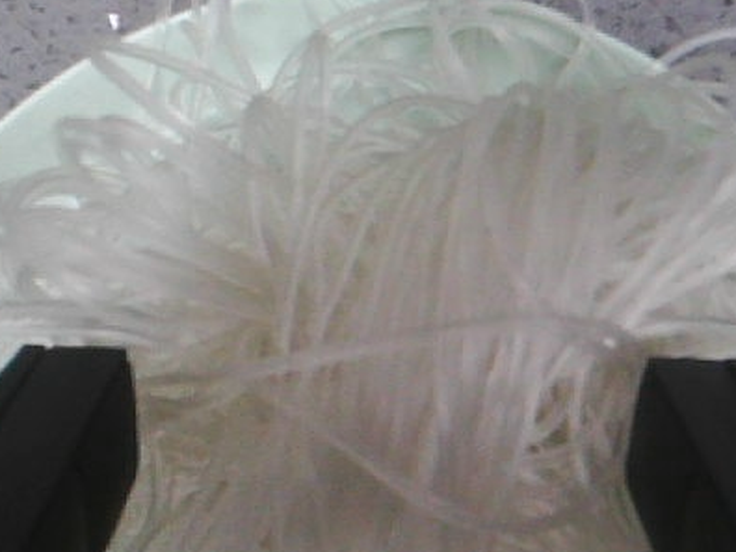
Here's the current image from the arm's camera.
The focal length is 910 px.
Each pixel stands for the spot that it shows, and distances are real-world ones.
spatial distance the spot at pixel 681,140 to the spot at pixel 627,155	0.6 in.
the spot at pixel 428,225 z-depth	5.0 in.
measured depth of the spot at pixel 318,316	5.0 in.
